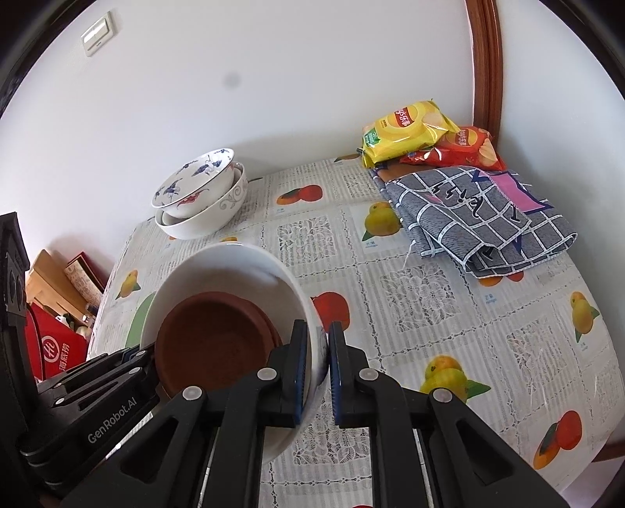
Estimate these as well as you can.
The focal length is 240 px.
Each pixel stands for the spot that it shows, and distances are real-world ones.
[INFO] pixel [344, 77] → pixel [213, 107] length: 11 inches
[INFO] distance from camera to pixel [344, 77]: 15 inches
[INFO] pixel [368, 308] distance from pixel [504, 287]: 7 inches
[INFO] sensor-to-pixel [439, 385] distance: 8 inches
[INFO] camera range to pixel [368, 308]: 10 inches
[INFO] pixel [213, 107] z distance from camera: 15 inches
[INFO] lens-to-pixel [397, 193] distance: 12 inches
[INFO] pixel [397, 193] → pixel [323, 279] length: 6 inches
